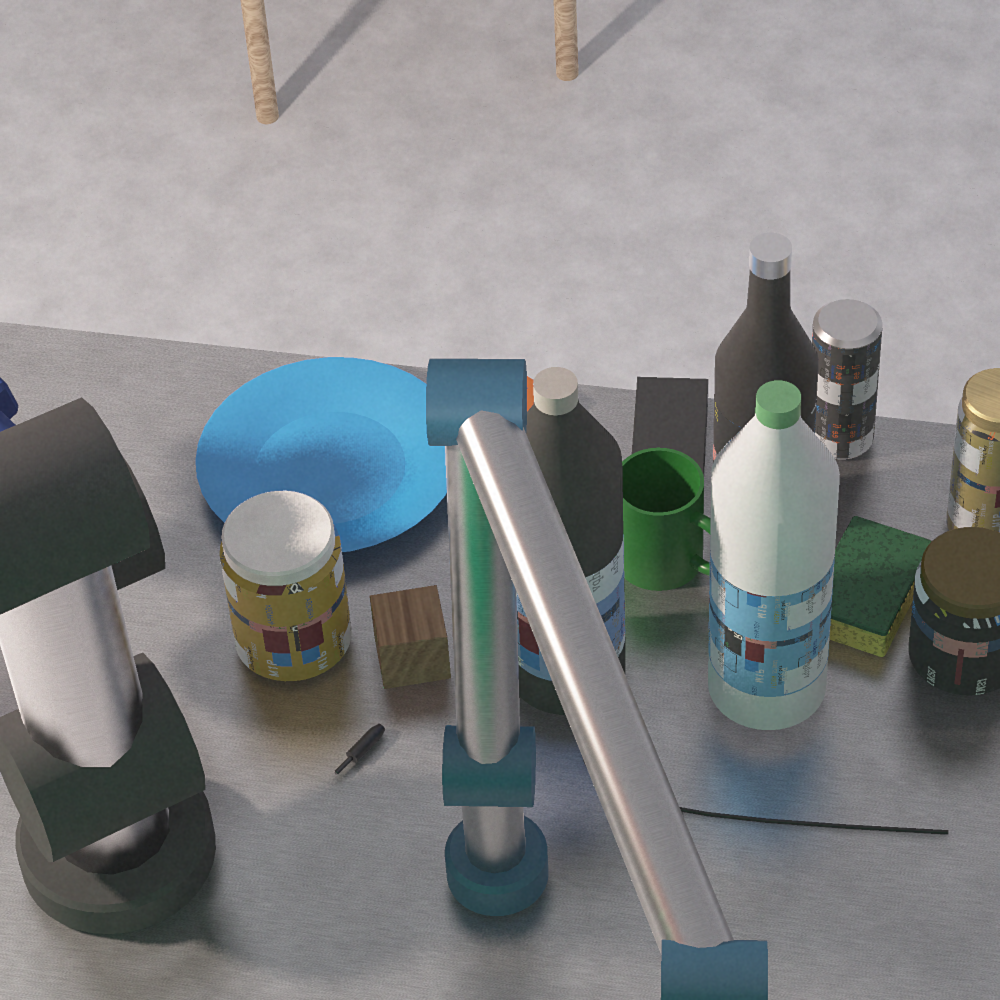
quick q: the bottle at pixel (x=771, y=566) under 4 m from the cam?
yes
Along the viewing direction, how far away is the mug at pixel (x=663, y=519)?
2.23 m
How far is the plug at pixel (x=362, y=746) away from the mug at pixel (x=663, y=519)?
0.28 m
